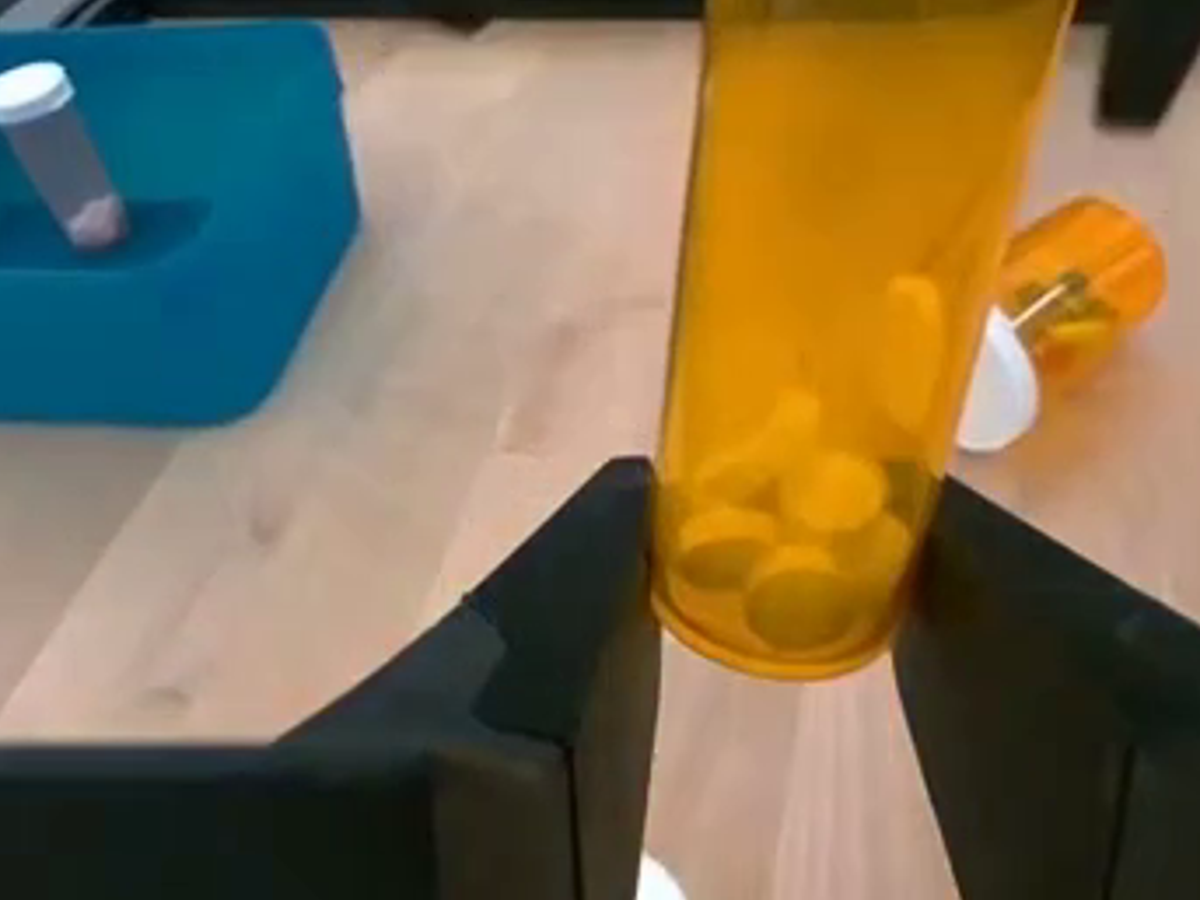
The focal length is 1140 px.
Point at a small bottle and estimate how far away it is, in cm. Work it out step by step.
Pixel: (29, 96)
Opposite edges: (14, 72), (102, 248)
Apparent size = sqrt((102 - 14)**2 + (248 - 72)**2) = 197 px
Actual size ~ 6.4 cm
Distance = focal length * actual size / apparent size = 1140 * 6.4 / 197 = 37.0 cm
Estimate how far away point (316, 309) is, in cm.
36.3
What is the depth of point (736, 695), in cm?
25.1
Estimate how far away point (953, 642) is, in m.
0.085
